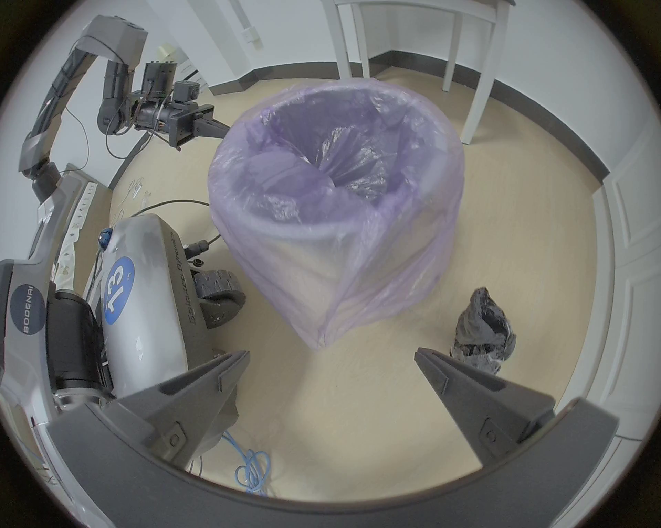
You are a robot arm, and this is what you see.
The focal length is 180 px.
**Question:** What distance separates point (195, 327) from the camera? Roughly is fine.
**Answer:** I'd say 18cm.

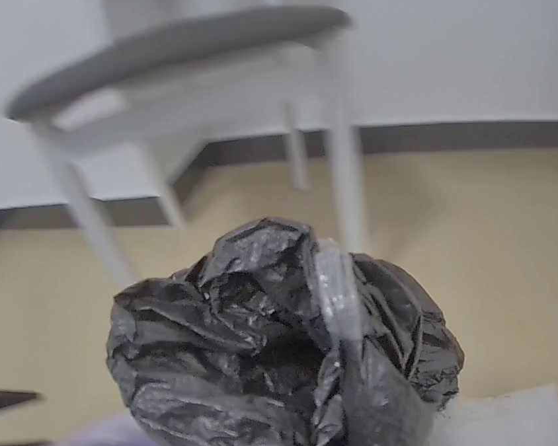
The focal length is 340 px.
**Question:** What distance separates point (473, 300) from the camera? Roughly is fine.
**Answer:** I'd say 49cm.

